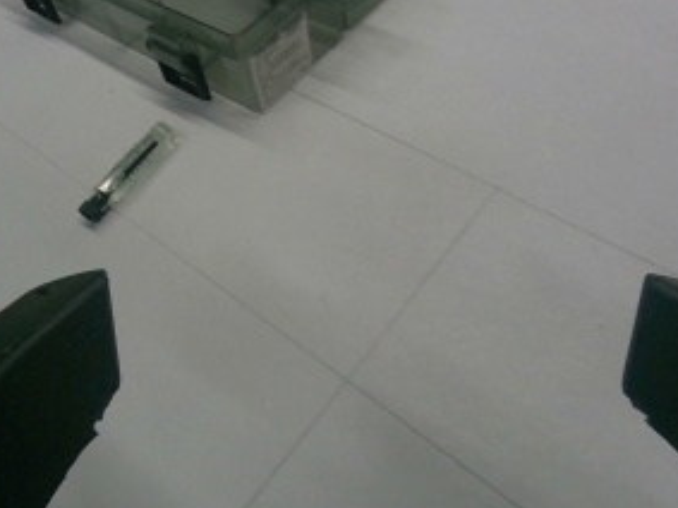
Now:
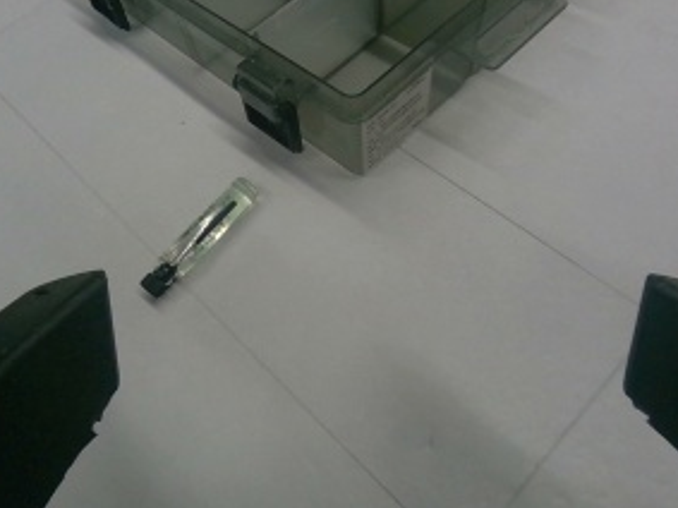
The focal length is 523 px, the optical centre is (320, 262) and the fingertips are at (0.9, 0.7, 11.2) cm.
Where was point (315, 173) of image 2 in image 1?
[224, 116]
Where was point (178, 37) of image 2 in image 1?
[104, 25]
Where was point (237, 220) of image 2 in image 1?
[160, 157]
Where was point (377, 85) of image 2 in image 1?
[256, 25]
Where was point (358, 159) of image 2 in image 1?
[254, 96]
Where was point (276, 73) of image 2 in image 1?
[178, 28]
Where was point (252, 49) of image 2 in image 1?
[159, 14]
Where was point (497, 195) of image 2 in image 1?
[372, 116]
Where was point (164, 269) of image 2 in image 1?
[98, 196]
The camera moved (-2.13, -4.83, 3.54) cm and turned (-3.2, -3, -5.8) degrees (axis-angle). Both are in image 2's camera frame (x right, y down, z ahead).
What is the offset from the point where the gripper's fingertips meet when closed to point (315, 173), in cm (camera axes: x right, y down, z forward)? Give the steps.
In image 1: (224, 116)
Lens distortion: small
Without the rotation = (224, 116) rotated by (3.2, 3, 5.8) degrees = (267, 78)
Parallax in y = 78 − 173 = -95 px
Pixels from centre = 78 − 262 = -184 px
Depth = (focal length × move down − pixels from centre × move ahead) ÷ parallax = (523 × (-4.83) − (-184) × 3.54) ÷ (-95) = (-2526.09 − (-651.36)) ÷ (-95) = -1874.73 ÷ (-95) = 19.7 cm
Right of the camera = (x − centre x) × depth ÷ focal length = (315 − 320) × 19.7 ÷ 523 = -0.2 cm
Down from the camera = (y − centre y) × depth ÷ focal length = (173 − 262) × 19.7 ÷ 523 = -3.4 cm
From the fingertips = (right, down, depth) − fingertips = (-0.2, -3.4, 19.7) − (0.9, 0.7, 11.2) = (-1.1, -4.1, 8.5) cm
Between the fingers? no
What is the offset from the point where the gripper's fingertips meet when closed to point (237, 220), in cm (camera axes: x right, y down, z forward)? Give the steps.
In image 1: (160, 157)
Lens distortion: small
Without the rotation = (160, 157) rotated by (3.2, 3, 5.8) degrees = (200, 114)
Parallax in y = 114 − 220 = -106 px
Pixels from centre = 114 − 262 = -148 px
Depth = (focal length × move down − pixels from centre × move ahead) ÷ parallax = (523 × (-4.83) − (-148) × 3.54) ÷ (-106) = (-2526.09 − (-523.92)) ÷ (-106) = -2002.17 ÷ (-106) = 18.9 cm
Right of the camera = (x − centre x) × depth ÷ focal length = (237 − 320) × 18.9 ÷ 523 = -3.0 cm
Down from the camera = (y − centre y) × depth ÷ focal length = (220 − 262) × 18.9 ÷ 523 = -1.5 cm
From the fingertips = (right, down, depth) − fingertips = (-3.0, -1.5, 18.9) − (0.9, 0.7, 11.2) = (-3.9, -2.2, 7.7) cm
Between the fingers? no
